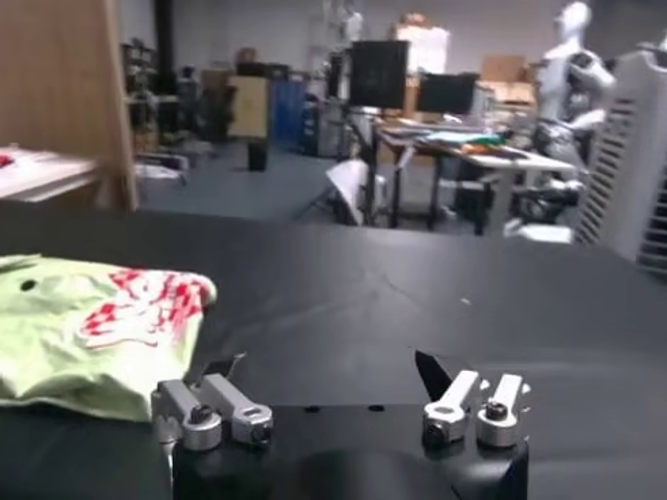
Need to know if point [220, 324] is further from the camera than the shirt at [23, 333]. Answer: yes
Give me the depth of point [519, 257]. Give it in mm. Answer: 678
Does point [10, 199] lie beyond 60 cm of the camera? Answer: yes
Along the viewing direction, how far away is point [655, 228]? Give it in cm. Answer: 110.4
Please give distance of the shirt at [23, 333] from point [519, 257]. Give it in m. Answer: 0.624
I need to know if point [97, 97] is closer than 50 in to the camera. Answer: no
